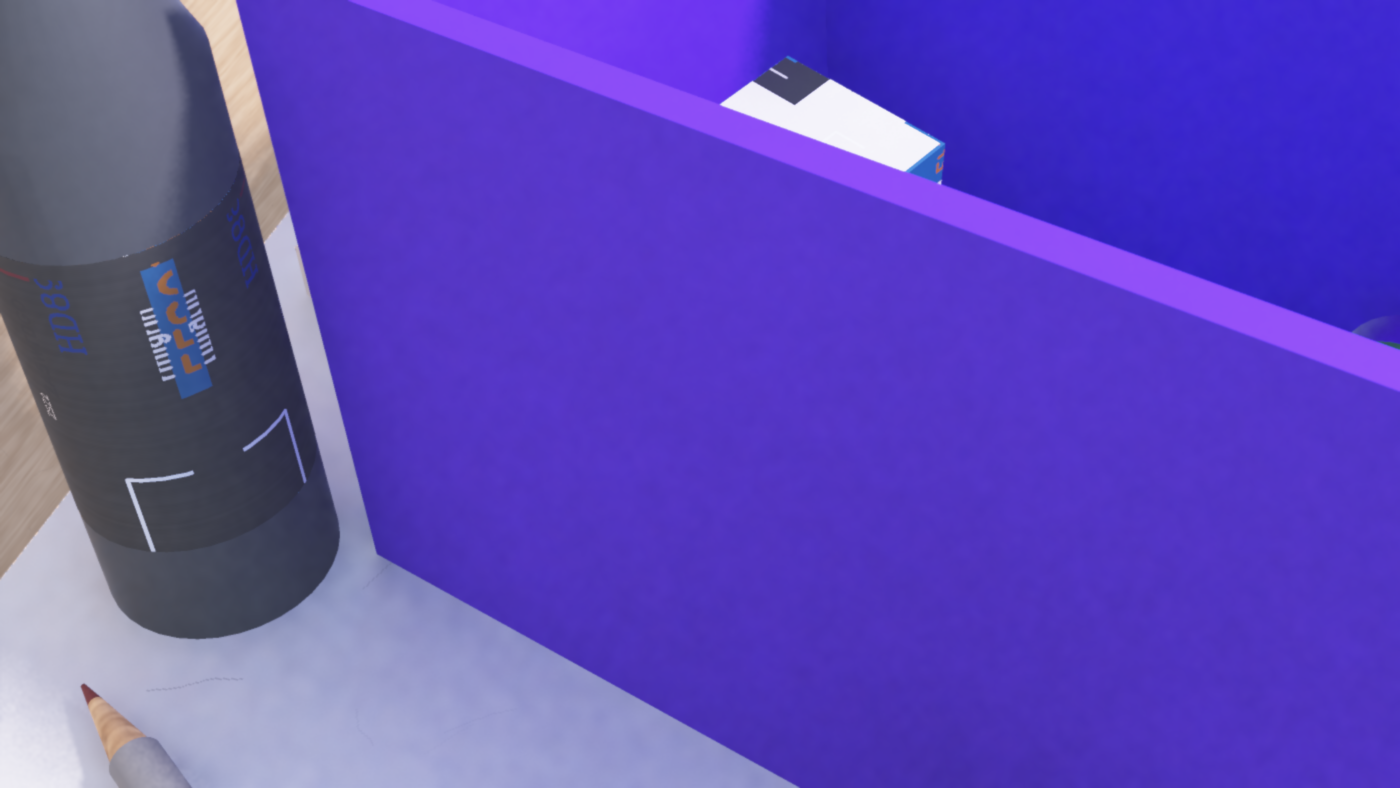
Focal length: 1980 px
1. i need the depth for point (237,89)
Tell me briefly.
Roughly 121.5 cm.
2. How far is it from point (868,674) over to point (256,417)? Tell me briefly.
About 19.9 cm apart.
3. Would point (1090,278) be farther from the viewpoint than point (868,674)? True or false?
false
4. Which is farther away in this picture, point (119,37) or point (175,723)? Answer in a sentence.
Point (175,723) is farther.
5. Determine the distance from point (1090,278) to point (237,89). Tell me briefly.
Looks like 92.3 cm.
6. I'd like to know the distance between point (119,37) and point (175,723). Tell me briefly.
Estimated: 21.4 cm.
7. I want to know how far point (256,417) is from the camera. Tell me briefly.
58.1 cm from the camera.
